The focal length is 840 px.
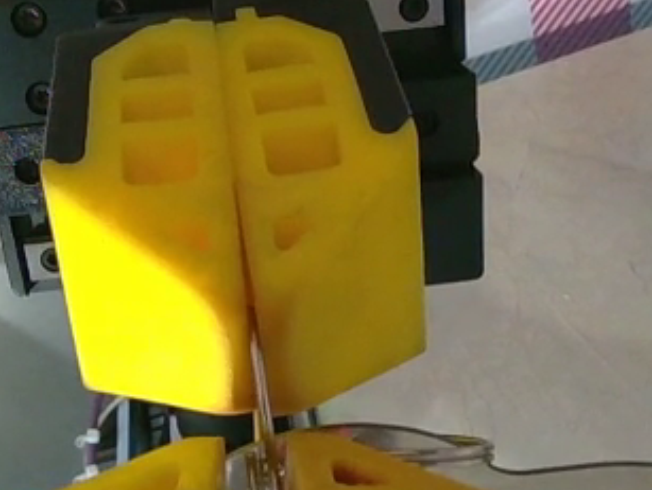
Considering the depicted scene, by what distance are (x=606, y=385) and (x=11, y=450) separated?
386 mm

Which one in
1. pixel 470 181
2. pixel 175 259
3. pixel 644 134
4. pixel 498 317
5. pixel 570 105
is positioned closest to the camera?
pixel 175 259

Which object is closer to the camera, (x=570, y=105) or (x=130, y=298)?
(x=130, y=298)

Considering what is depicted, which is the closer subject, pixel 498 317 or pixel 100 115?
pixel 100 115

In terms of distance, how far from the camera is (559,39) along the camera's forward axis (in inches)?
30.22

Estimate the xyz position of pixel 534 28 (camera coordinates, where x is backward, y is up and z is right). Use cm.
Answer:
(-75.5, 19.5, 18.6)

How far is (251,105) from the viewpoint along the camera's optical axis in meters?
0.11

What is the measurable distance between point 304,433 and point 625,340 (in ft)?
1.49

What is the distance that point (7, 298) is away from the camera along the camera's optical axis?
0.69 metres

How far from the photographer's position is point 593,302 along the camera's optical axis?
53.3cm

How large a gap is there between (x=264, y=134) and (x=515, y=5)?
67.9 cm

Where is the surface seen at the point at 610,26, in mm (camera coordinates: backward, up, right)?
(-769, 199, 257)

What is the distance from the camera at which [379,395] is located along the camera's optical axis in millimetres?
528

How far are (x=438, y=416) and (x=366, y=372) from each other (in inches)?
16.42

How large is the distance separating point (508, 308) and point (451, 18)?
15.70 inches

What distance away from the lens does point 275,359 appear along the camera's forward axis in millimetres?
91

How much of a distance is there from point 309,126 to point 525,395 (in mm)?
423

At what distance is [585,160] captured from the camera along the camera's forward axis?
0.62m

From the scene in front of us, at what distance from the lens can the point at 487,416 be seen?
49.9 cm

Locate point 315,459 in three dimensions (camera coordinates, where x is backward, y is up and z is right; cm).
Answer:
(-8.5, -2.1, -0.1)

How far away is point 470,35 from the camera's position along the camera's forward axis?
0.75m

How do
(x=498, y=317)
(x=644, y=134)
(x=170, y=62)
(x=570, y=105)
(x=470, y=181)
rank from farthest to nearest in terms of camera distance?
(x=570, y=105), (x=644, y=134), (x=498, y=317), (x=470, y=181), (x=170, y=62)

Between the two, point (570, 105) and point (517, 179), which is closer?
point (517, 179)
